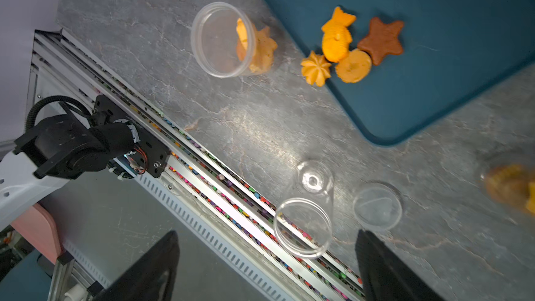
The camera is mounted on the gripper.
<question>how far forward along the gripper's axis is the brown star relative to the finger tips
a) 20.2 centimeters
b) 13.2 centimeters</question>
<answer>a</answer>
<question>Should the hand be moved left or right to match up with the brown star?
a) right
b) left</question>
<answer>a</answer>
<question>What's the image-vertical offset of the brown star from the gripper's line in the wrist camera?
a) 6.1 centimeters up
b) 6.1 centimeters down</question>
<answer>a</answer>
